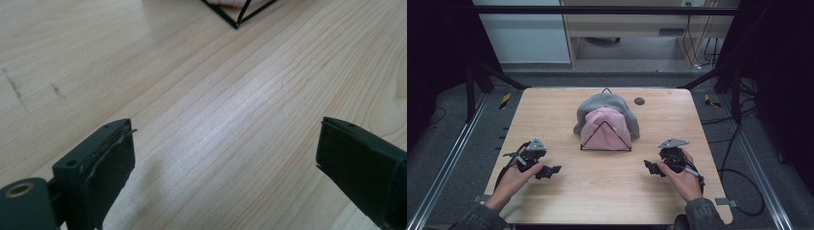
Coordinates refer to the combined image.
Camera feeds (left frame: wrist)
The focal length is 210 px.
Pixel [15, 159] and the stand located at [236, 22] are 184 mm apart.
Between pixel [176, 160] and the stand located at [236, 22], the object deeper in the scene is the stand located at [236, 22].
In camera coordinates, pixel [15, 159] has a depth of 125 mm.
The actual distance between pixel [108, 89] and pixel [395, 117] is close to 208 mm.
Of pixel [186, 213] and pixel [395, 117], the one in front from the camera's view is pixel [186, 213].
